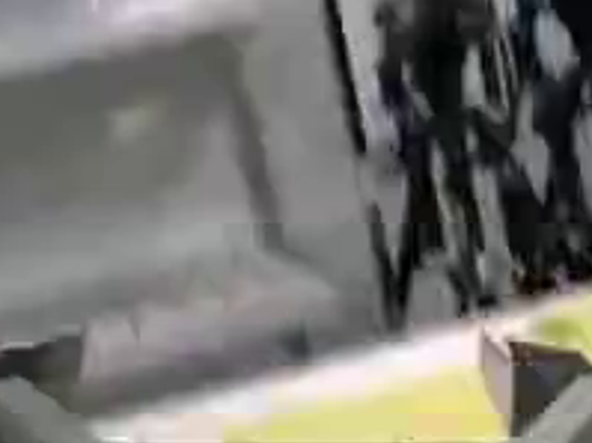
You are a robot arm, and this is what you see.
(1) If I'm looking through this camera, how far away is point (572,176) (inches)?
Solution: about 56.2 in
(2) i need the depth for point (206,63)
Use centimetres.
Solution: about 149.6 cm
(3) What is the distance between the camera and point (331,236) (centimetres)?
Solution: about 122.4 cm
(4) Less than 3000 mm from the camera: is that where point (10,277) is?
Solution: yep
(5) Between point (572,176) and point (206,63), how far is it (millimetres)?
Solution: about 563 mm
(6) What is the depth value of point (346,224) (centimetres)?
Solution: about 115.4 cm
